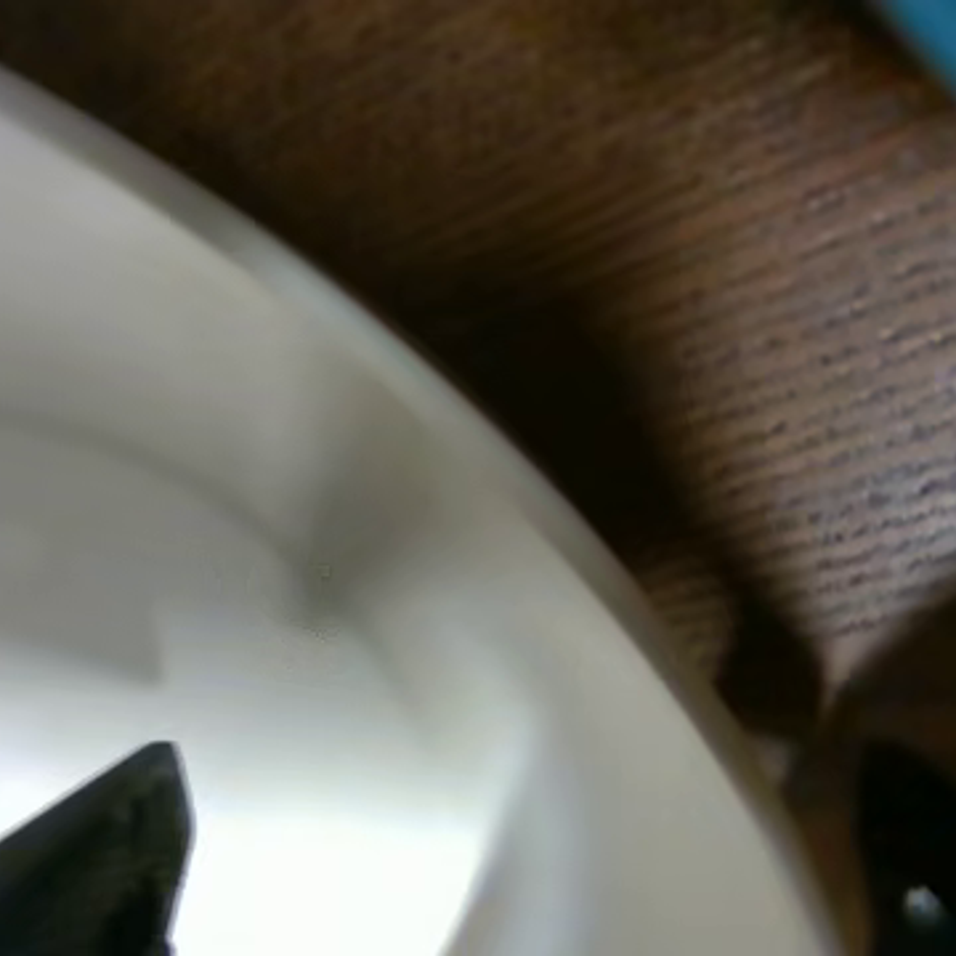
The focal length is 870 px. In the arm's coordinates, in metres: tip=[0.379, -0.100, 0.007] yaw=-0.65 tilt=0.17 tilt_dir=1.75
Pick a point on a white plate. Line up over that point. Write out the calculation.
White plate: at (94, 508)
Spot straight below the gripper: (510, 741)
Error right in the picture ≈ -0.049 m
Error up in the picture ≈ 0.027 m
Picture right, in the arm's axes = (cos(yaw), sin(yaw)) = (cos(-0.65), sin(-0.65)) = (0.796, -0.605)
Picture up, in the arm's axes = (-sin(yaw), cos(yaw)) = (0.605, 0.796)
Move = error right × picture right + error up × picture up = -0.049 × (0.796, -0.605) + 0.027 × (0.605, 0.796) = (-0.023, 0.051) m
Target = tip + move = (0.379, -0.100) + (-0.023, 0.051) = (0.356, -0.049) m
Length of the move = √((-0.023)² + 0.051²) = 0.056 m
Already lined up (within 0.02 m)? 0.056 ≥ 0.02, so no
